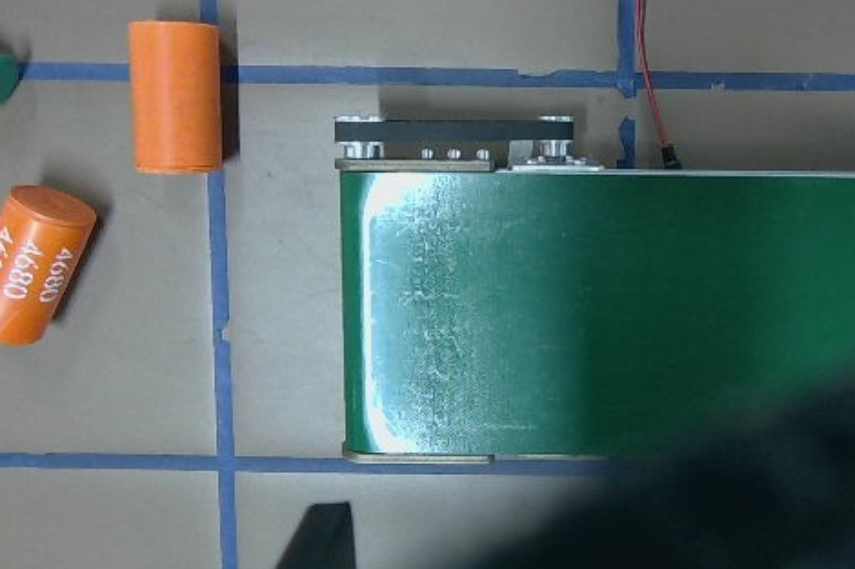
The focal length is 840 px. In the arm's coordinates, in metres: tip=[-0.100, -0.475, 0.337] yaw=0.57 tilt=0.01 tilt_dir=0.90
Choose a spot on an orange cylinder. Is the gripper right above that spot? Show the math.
Orange cylinder: pixel (42, 229)
Where the gripper would land: (559, 268)
Error right in the picture ~ -0.280 m
Error up in the picture ~ 0.024 m
Picture right, in the arm's axes = (cos(yaw), sin(yaw)) = (cos(0.57), sin(0.57)) = (0.842, 0.540)
Picture up, in the arm's axes = (-sin(yaw), cos(yaw)) = (-0.540, 0.842)
Move = error right * picture right + error up * picture up = -0.280 * (0.842, 0.540) + 0.024 * (-0.540, 0.842) = (-0.249, -0.131) m
Target = tip + move = (-0.100, -0.475) + (-0.249, -0.131) = (-0.349, -0.606) m
Distance to move = sqrt((-0.249)**2 + (-0.131)**2) = 0.281 m
Lined up (within 0.02 m)? 0.281 >= 0.02, so no
